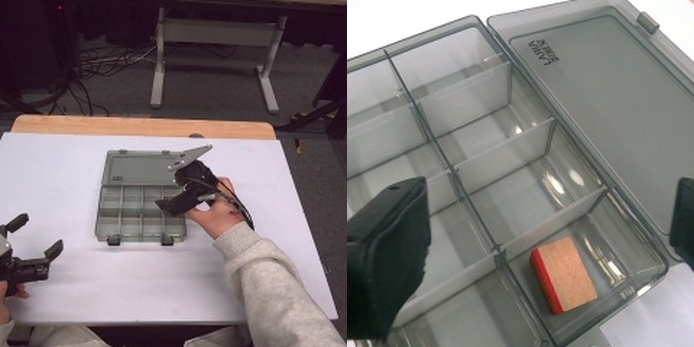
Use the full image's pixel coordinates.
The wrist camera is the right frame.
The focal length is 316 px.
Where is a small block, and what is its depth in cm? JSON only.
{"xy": [564, 274], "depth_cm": 16.5}
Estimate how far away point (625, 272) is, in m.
0.184
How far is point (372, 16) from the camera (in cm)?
26.2
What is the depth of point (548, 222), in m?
0.155
